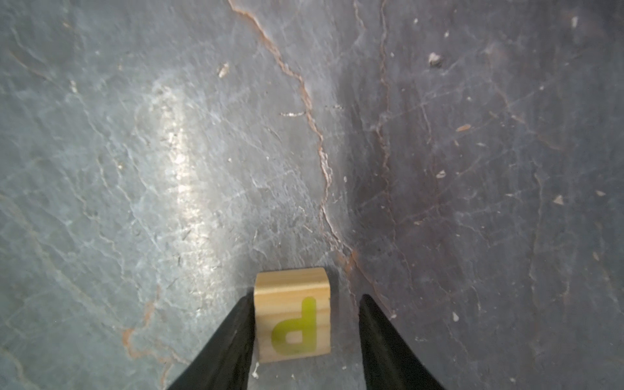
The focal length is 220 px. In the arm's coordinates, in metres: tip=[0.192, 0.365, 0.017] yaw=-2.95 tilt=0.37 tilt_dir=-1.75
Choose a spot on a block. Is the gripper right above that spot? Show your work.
Block: at (291, 294)
Spot straight below the gripper: (308, 313)
Offset right in the image: about -0.008 m
Offset up in the image: about 0.012 m
Image right, in the arm's axes = (cos(yaw), sin(yaw)) = (cos(-2.95), sin(-2.95)) = (-0.982, -0.190)
Image up, in the arm's axes = (-sin(yaw), cos(yaw)) = (0.190, -0.982)
Move = offset right * image right + offset up * image up = -0.008 * (-0.982, -0.190) + 0.012 * (0.190, -0.982) = (0.010, -0.010) m
Target = tip + move = (0.192, 0.365) + (0.010, -0.010) = (0.202, 0.355) m
Length of the move = sqrt(0.010^2 + (-0.010)^2) = 0.014 m
Lined up (within 0.02 m)? 0.014 < 0.02, so yes
